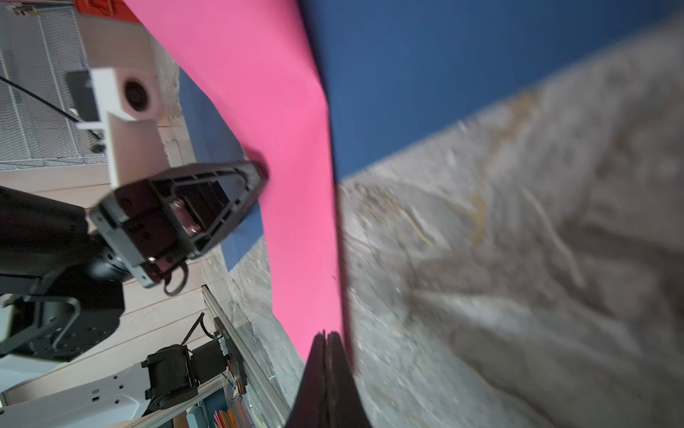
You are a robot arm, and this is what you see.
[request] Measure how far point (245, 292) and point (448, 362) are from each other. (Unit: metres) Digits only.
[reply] 0.273
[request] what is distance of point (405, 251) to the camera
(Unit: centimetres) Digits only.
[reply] 9.4
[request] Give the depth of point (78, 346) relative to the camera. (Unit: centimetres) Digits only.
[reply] 23.1
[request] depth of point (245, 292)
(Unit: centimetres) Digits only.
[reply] 31.0
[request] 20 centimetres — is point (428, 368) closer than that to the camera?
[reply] Yes
